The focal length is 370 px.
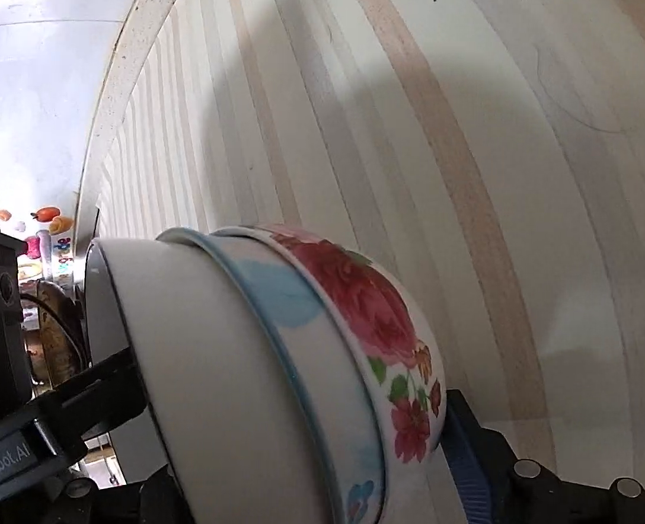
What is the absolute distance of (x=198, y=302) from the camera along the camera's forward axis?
0.07 m

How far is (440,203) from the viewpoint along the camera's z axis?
11.0cm

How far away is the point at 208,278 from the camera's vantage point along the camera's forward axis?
0.229ft

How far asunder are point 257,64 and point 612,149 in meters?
0.17

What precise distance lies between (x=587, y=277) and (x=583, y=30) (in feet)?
0.23

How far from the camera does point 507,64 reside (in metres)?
0.09

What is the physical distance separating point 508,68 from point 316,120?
83mm

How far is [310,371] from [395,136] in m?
0.09

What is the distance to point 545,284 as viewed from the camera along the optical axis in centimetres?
8.7

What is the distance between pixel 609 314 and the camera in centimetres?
7.3

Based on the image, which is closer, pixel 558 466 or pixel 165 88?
pixel 558 466

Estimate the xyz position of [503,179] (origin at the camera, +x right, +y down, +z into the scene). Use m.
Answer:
(0.051, -0.025, 0.094)

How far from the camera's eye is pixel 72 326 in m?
0.56

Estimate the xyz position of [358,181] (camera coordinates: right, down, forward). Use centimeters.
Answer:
(1.3, -3.0, 13.5)

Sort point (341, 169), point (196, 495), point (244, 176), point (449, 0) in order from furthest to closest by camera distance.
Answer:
point (244, 176) → point (341, 169) → point (449, 0) → point (196, 495)

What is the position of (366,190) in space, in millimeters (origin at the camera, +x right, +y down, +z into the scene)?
(16, -26, 132)

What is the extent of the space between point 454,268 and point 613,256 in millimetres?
50

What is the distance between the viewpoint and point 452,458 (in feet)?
0.29

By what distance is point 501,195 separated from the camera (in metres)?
0.10

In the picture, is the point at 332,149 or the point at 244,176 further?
the point at 244,176

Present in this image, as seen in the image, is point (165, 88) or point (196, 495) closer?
point (196, 495)

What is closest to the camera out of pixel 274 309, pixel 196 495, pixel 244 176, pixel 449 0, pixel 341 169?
pixel 196 495

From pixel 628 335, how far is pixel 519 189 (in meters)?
0.05
